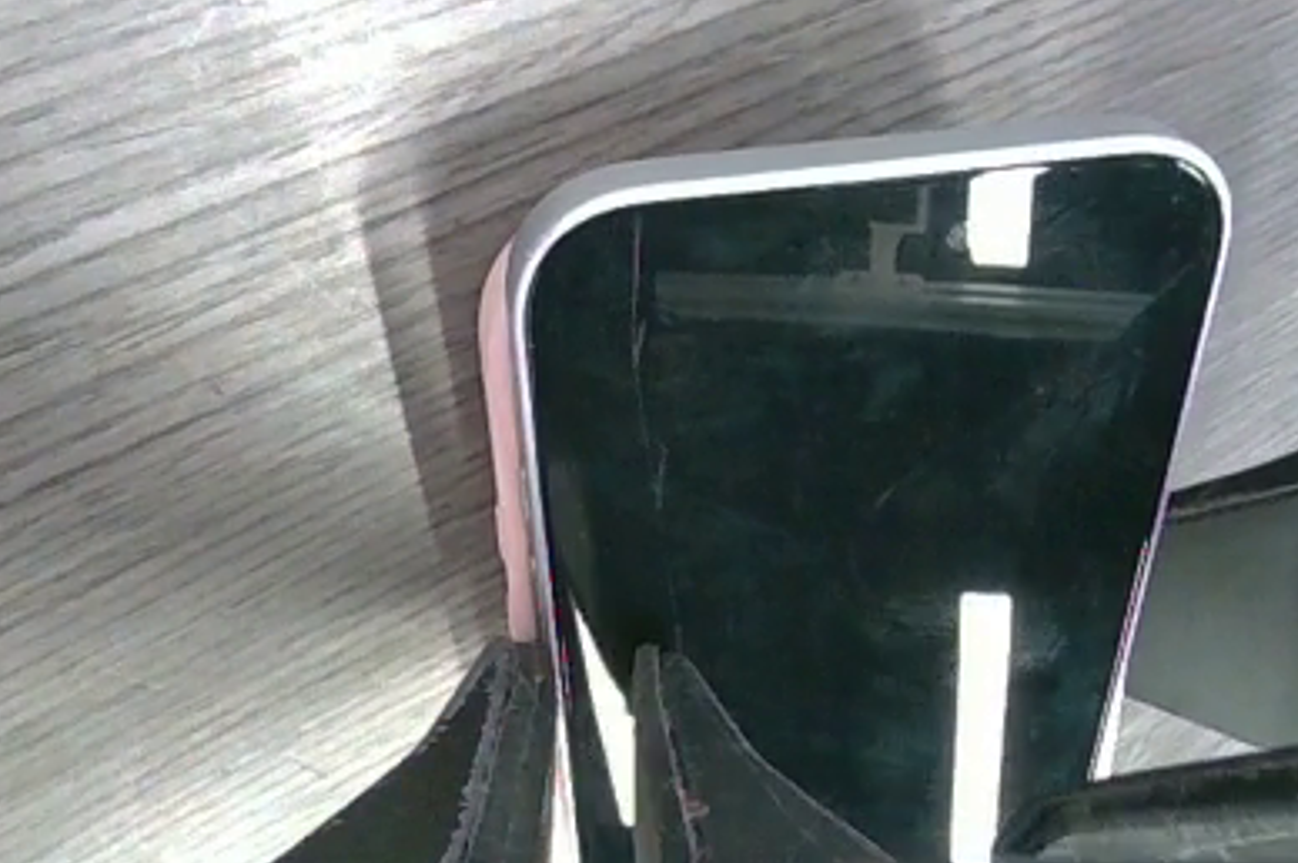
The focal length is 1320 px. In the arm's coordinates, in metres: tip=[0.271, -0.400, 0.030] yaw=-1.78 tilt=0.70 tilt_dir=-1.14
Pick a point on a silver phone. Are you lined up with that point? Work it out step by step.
Silver phone: at (834, 403)
Spot straight below the gripper: (515, 607)
Error right in the picture ≈ 0.025 m
Error up in the picture ≈ 0.031 m
Picture right, in the arm's axes = (cos(yaw), sin(yaw)) = (cos(-1.78), sin(-1.78)) = (-0.208, -0.978)
Picture up, in the arm's axes = (-sin(yaw), cos(yaw)) = (0.978, -0.208)
Move = error right × picture right + error up × picture up = 0.025 × (-0.208, -0.978) + 0.031 × (0.978, -0.208) = (0.025, -0.031) m
Target = tip + move = (0.271, -0.400) + (0.025, -0.031) = (0.296, -0.431) m
Length of the move = √(0.025² + (-0.031)²) = 0.040 m
Lined up (within 0.02 m)? 0.040 ≥ 0.02, so no
